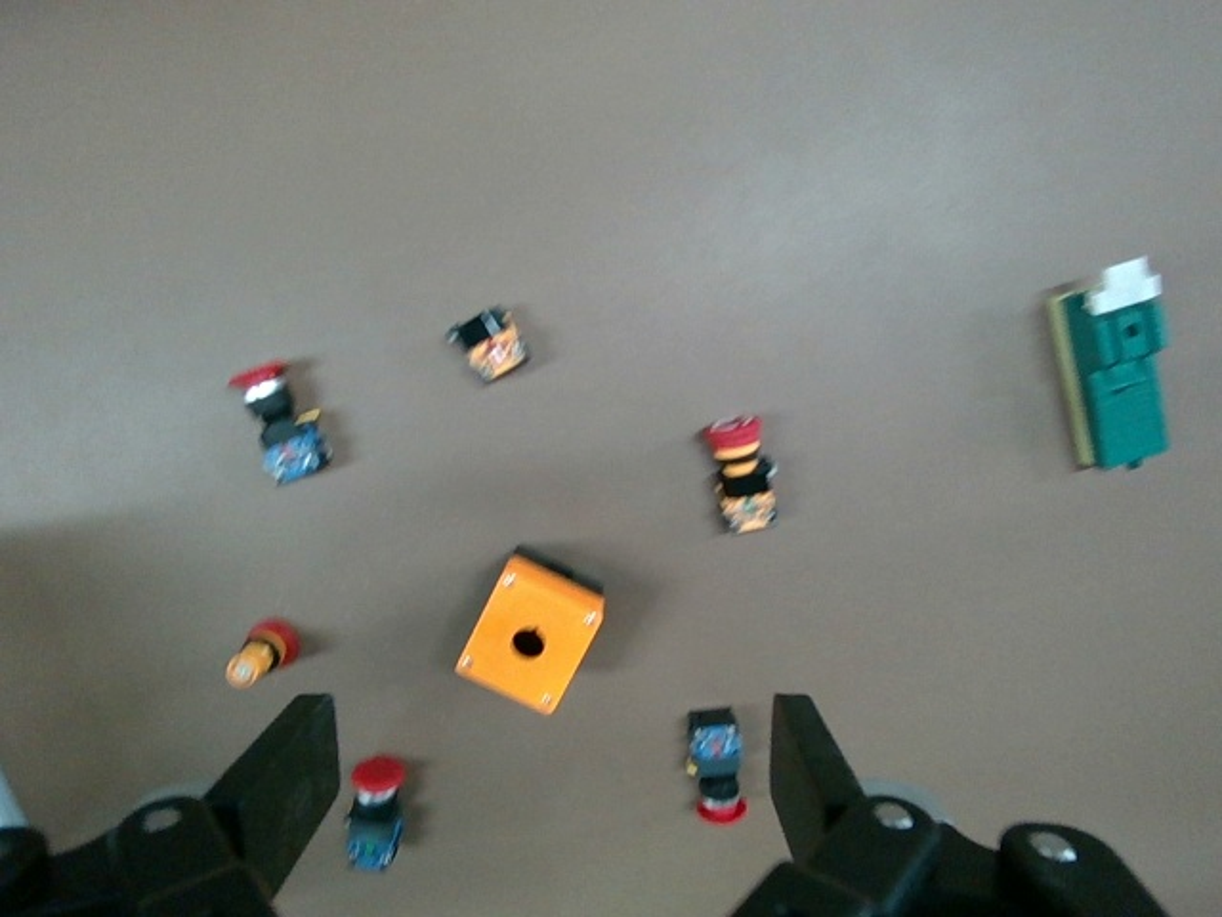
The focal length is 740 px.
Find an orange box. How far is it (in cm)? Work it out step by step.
Pixel: (541, 619)
Edge pixels: (486, 607), (583, 656)
Span in pixels = sqrt((583 - 486)**2 + (656 - 607)**2) = 109 px
Actual span ~ 7.1 cm
Distance from the camera = focal length * actual span / span in pixels = 740 * 7.1 / 109 = 48.2 cm
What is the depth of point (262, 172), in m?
0.491
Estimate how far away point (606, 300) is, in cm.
50.4
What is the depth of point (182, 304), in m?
0.507
